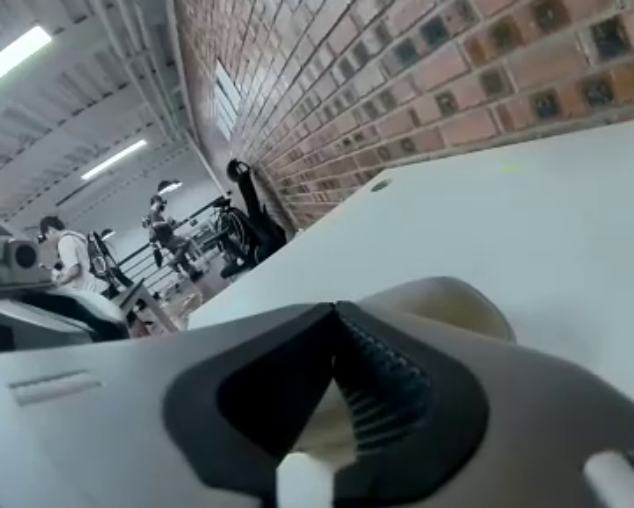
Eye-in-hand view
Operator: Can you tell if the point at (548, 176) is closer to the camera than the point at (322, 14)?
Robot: yes
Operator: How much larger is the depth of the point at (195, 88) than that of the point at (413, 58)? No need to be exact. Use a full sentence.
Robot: How much farther the point at (195, 88) is than the point at (413, 58) from the camera: 72 inches.
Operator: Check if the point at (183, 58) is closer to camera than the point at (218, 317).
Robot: no
